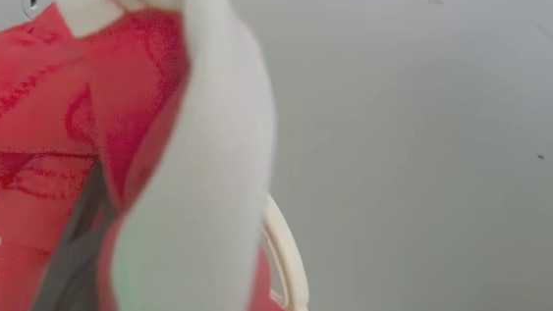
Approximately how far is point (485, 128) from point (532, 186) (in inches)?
2.73

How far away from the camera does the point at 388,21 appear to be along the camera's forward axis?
1.759 ft

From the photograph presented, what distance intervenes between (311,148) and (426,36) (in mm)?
189

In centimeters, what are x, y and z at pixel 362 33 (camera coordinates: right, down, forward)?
(8.3, -12.2, 52.0)

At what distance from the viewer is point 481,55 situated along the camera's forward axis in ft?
1.855

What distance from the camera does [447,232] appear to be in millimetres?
485

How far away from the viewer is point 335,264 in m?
0.433

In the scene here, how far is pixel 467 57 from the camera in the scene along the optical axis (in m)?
0.558

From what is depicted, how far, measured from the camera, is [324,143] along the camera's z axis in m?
0.463

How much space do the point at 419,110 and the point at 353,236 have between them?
14.9 cm

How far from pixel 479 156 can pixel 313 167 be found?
0.564 feet

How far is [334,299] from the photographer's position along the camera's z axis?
1.393 feet

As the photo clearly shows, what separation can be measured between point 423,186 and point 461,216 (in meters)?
0.042

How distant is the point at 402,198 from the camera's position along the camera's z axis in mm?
477

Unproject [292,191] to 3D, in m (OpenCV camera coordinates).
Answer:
(0.011, 0.031, 0.437)

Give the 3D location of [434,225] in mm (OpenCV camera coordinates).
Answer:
(134, 61, 482)

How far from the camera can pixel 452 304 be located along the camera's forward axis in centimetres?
46.6
